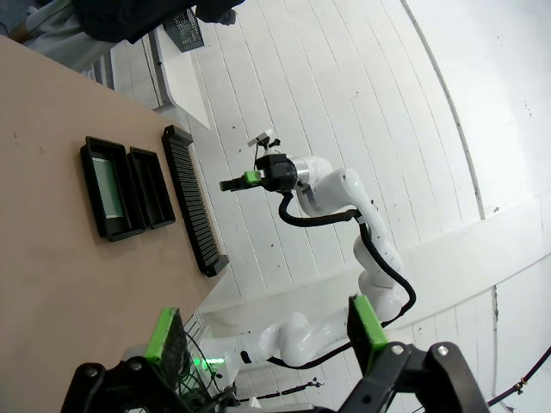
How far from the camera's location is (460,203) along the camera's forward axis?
1.99m

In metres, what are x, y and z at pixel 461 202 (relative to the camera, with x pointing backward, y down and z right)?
(-1.992, -0.054, 1.366)

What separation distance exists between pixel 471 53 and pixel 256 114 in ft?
5.89

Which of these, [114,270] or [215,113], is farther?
[215,113]

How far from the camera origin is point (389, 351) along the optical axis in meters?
0.09

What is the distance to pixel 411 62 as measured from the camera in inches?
77.62

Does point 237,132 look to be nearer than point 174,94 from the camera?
No

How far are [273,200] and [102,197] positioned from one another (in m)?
1.59

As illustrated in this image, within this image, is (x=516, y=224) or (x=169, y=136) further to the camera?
(x=516, y=224)

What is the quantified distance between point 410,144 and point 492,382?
2252 mm

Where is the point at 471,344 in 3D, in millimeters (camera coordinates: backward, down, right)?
(-2005, 1094, 1604)

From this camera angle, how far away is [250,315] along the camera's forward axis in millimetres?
2092

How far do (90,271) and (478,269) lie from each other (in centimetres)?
235.4

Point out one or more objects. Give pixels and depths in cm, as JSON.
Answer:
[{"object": "BCB", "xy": [105, 180], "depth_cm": 53.6}]

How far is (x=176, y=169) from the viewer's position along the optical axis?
89.0cm

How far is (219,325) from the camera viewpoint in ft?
6.96

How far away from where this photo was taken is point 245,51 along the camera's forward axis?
80.36 inches

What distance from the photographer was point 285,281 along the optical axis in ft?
6.86
